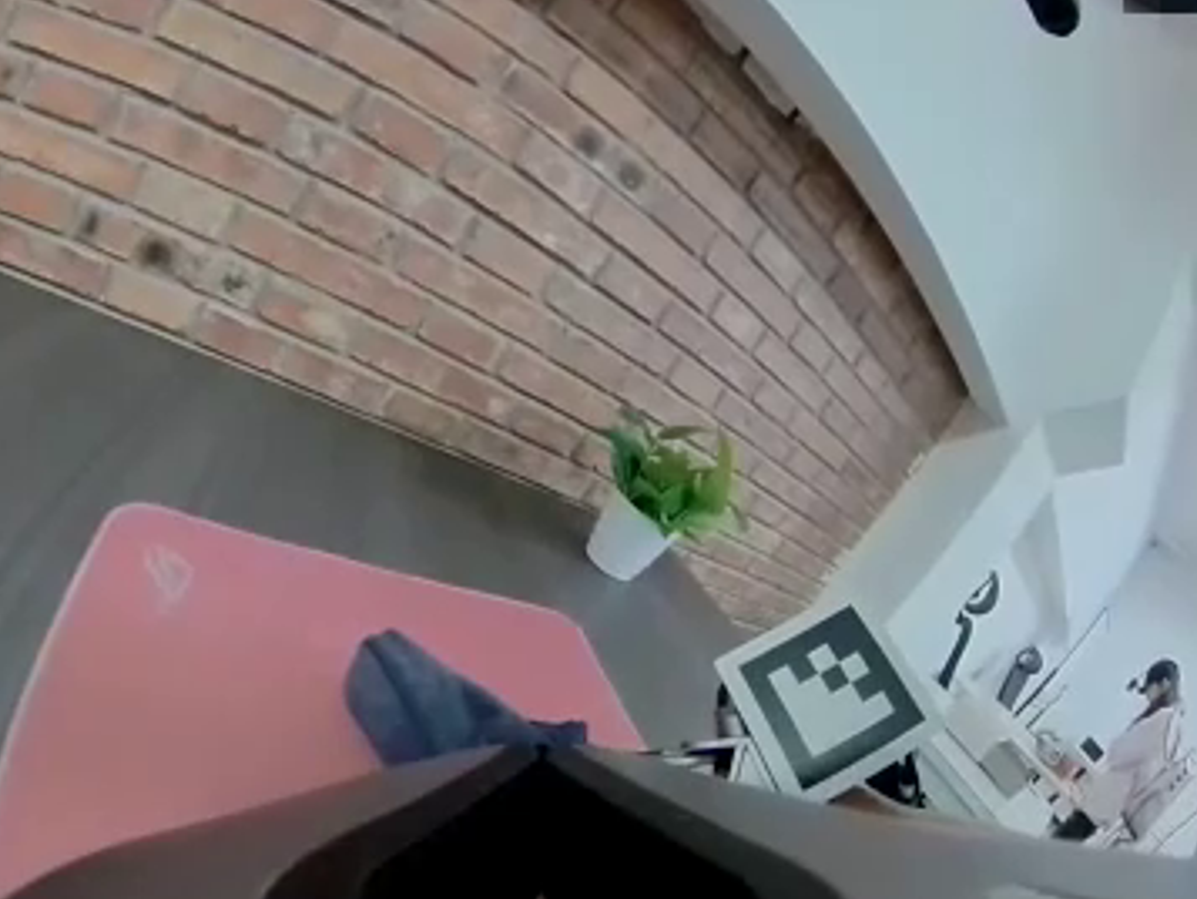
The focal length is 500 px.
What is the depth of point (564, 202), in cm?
57.4
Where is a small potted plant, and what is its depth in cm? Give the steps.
Pixel: (668, 488)
Edge pixels: (616, 492), (739, 510)
Span in the image = sqrt((739 - 616)^2 + (510 - 492)^2) = 124 px
Physical span: about 15.5 cm
Depth = focal length * physical span / span in the image = 500 * 15.5 / 124 = 62.5 cm
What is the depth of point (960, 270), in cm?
65.2
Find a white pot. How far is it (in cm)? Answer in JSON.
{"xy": [621, 548], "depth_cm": 63.3}
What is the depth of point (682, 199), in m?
0.611
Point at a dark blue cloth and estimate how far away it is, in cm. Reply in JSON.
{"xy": [414, 709], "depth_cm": 26.0}
